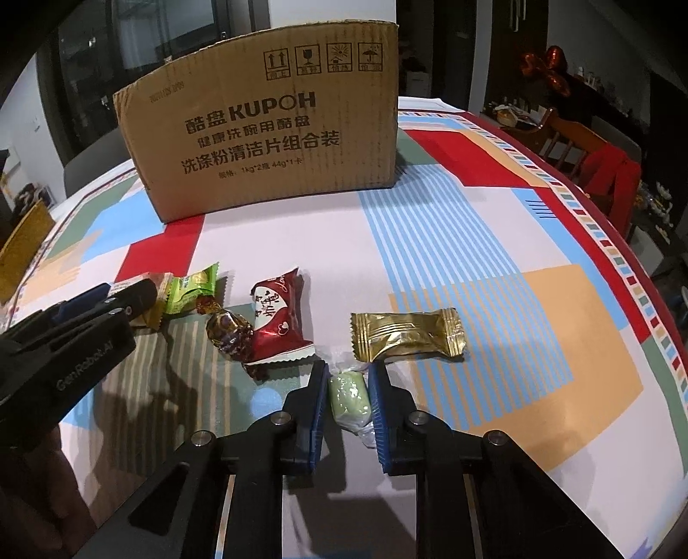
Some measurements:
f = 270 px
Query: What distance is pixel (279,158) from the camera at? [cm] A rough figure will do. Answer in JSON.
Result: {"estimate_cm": 19}
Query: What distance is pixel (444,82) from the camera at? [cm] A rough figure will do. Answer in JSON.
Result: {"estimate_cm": 220}
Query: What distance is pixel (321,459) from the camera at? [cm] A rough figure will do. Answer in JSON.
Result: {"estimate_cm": 10}
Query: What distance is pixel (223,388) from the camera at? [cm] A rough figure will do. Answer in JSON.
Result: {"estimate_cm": 12}
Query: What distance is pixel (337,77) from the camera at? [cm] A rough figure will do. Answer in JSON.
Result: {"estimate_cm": 14}
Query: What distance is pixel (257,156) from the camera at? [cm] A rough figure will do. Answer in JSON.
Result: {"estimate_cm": 18}
